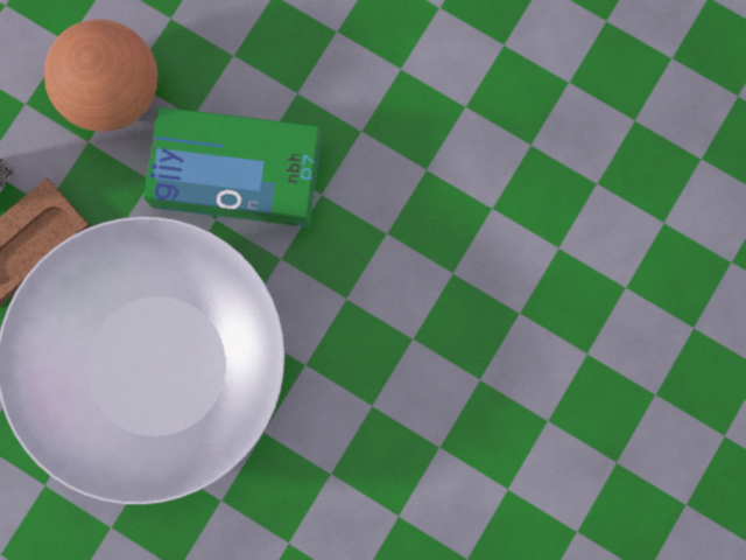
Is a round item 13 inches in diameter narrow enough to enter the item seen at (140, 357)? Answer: no
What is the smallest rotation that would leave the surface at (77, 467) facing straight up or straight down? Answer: around 57 degrees
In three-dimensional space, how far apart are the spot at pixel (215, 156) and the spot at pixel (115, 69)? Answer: around 3 inches
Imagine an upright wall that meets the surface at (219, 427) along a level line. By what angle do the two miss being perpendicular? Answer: around 37 degrees
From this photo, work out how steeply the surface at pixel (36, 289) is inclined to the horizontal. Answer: around 70 degrees
